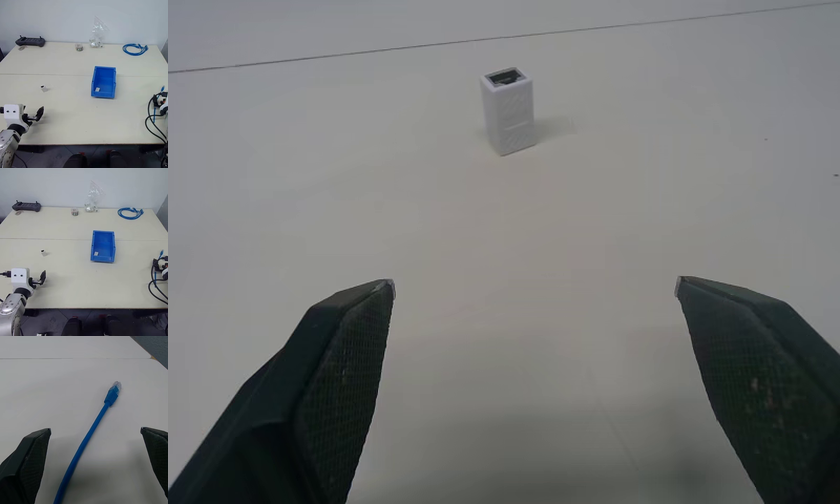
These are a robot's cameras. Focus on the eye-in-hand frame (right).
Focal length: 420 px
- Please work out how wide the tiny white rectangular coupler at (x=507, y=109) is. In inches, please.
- 0.9 inches
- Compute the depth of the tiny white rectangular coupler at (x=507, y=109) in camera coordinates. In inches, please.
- 7.6 inches
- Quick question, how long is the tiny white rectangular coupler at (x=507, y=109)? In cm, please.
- 3.9 centimetres
